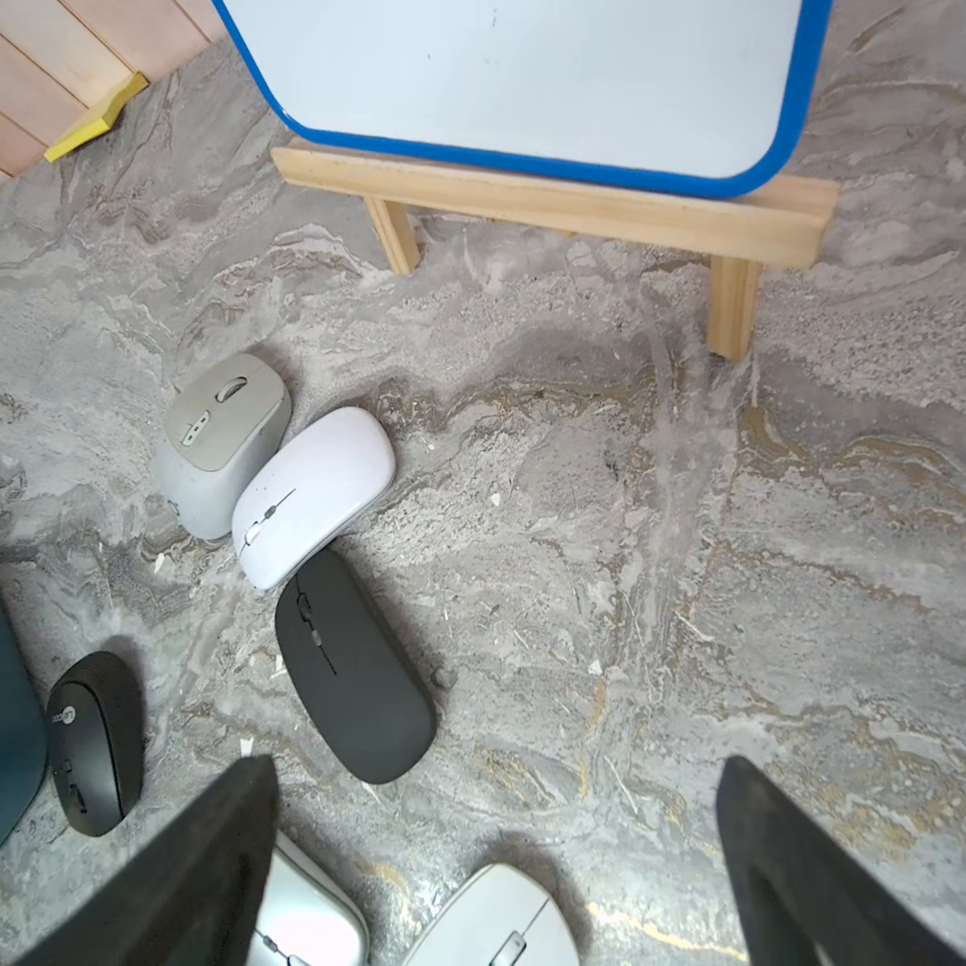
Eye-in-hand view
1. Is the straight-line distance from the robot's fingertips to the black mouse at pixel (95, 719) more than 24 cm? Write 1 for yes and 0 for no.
1
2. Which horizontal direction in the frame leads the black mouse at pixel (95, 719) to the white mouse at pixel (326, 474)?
Right
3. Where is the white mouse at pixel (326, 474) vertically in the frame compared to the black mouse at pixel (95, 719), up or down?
Up
